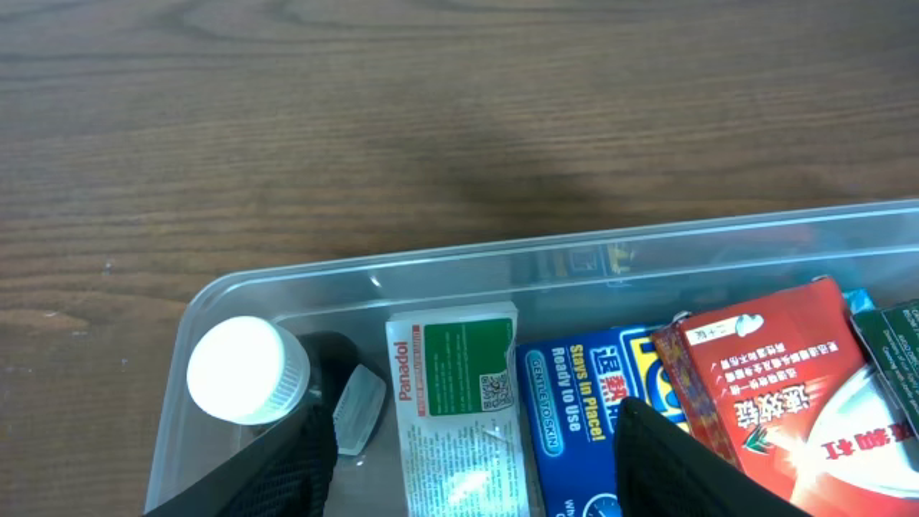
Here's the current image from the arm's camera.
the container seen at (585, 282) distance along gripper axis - 9.1 cm.
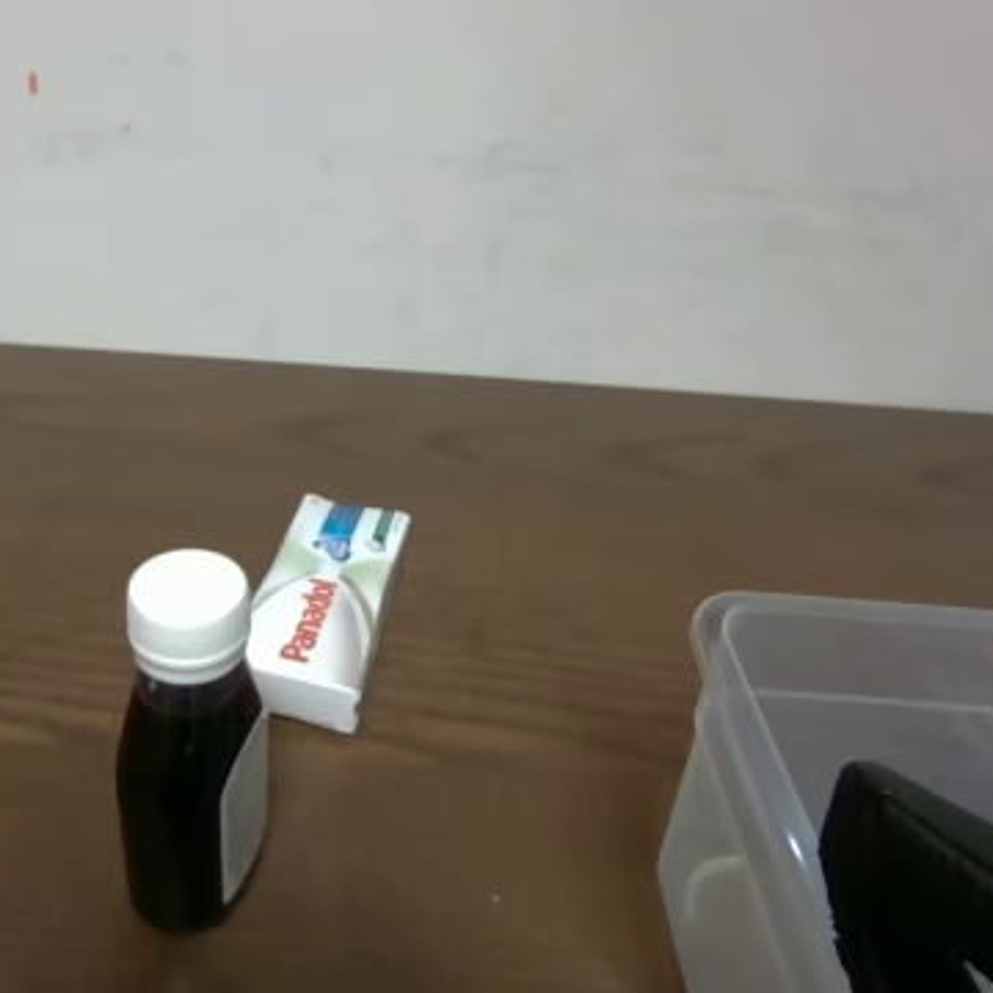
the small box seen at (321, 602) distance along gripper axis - 22.5 cm.
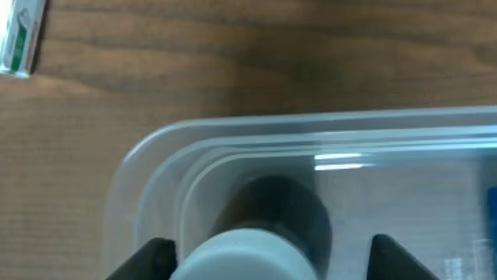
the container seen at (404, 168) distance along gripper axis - 8.7 cm.
